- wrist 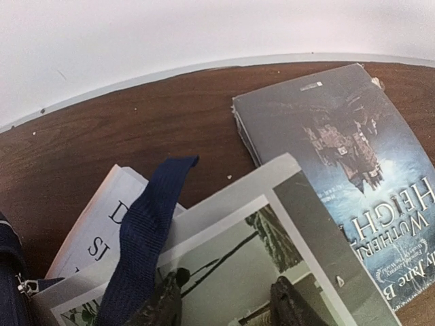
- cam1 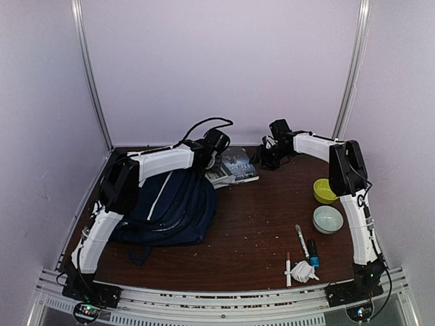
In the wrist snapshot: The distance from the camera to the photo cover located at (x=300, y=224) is ninety-seven millimetres.
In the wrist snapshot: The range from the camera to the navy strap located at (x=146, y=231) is ninety-eight millimetres.
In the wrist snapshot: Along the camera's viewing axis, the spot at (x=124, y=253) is ninety-two millimetres out.
